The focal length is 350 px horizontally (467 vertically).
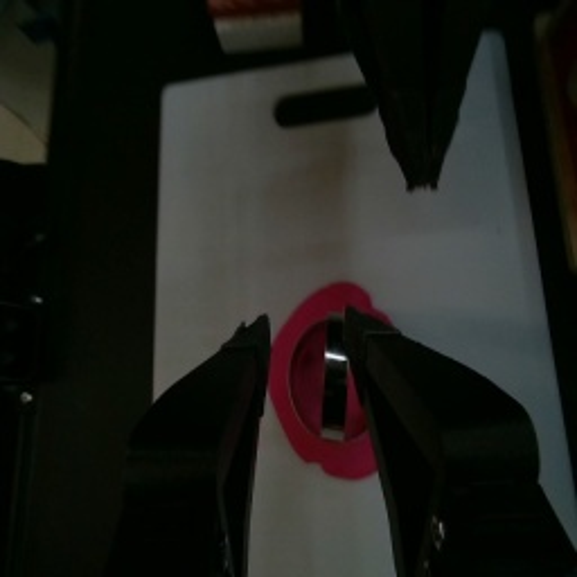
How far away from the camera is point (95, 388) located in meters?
0.267

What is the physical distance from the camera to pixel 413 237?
0.810ft

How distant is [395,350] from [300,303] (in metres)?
0.150

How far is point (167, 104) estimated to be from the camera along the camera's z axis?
0.298 meters

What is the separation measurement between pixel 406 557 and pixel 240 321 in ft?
0.585

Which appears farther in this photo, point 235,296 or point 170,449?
point 235,296

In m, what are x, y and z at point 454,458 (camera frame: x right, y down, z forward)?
(0.033, 0.026, 0.070)

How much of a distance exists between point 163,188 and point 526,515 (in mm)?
279

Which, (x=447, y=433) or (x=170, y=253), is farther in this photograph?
(x=170, y=253)

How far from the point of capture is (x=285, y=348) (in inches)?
9.70

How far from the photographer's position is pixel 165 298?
0.885 feet

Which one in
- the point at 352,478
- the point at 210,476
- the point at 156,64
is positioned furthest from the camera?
the point at 156,64

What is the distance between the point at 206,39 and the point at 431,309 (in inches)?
9.76

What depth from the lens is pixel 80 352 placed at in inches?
10.77

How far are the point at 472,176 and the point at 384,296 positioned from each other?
0.295 feet

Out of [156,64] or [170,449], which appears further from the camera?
[156,64]

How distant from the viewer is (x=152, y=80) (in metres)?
0.305

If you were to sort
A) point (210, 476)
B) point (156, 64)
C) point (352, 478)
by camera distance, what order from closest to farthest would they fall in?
point (210, 476), point (352, 478), point (156, 64)

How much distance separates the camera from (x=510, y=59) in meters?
0.257

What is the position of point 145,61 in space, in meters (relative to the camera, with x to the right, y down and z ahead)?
(-0.126, -0.150, 0.309)

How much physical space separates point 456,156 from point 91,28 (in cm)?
32.8

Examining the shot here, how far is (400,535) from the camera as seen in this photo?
100mm

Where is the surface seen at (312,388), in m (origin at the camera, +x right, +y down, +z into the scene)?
(0.016, 0.051, 0.242)
